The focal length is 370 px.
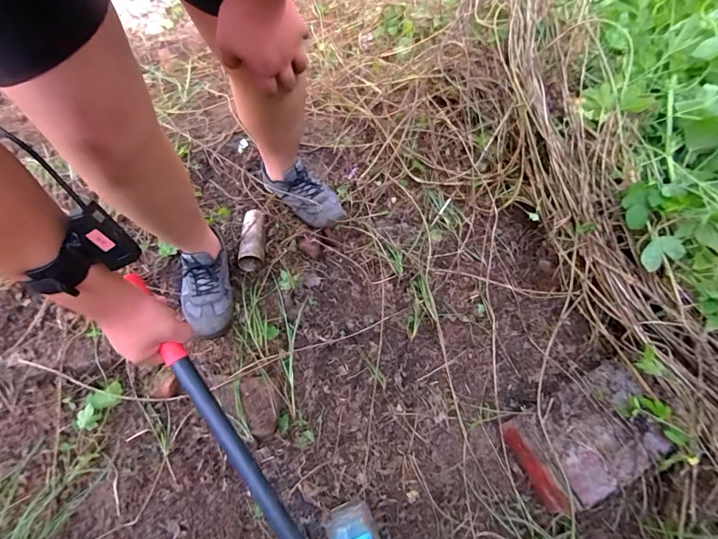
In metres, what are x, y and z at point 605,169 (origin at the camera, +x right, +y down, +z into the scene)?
(0.448, -0.181, 0.680)

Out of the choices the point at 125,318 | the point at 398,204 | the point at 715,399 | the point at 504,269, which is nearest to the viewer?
the point at 125,318

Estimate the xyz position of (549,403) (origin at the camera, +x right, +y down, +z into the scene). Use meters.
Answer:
(0.336, 0.237, 0.660)

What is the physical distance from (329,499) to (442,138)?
0.857 m

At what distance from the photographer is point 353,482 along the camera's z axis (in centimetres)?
69.4

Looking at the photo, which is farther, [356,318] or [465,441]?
[356,318]

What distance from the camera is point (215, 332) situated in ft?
2.570

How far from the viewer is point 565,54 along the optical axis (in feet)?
2.481

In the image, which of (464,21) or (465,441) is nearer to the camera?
(465,441)

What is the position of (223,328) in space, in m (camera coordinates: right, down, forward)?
(-0.286, 0.125, 0.789)

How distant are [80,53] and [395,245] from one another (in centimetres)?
67.2

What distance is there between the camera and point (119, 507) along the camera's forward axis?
0.643 m

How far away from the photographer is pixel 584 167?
69.4 cm

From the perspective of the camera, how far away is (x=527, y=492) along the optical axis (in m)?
0.658

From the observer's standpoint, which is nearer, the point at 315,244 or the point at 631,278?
the point at 631,278

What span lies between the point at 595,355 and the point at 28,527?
3.530 feet

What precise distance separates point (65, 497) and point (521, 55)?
1.211m

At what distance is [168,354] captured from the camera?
1.572 ft

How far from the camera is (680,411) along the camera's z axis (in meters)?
0.613

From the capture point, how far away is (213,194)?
0.952 metres

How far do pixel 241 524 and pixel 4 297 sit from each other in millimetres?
691

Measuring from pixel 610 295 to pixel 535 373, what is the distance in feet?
0.688

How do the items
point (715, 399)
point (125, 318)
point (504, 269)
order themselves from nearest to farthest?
point (125, 318) < point (715, 399) < point (504, 269)
